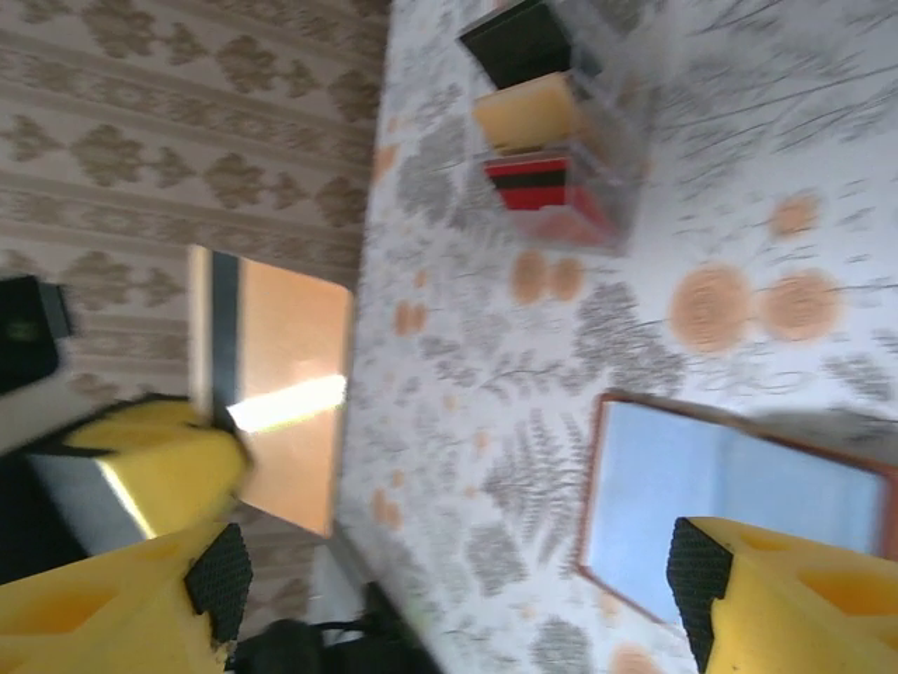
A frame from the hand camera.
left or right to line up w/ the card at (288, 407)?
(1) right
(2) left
2
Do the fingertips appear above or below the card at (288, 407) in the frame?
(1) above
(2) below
2
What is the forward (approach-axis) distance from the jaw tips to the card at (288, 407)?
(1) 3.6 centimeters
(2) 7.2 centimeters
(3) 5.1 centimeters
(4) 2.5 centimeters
2
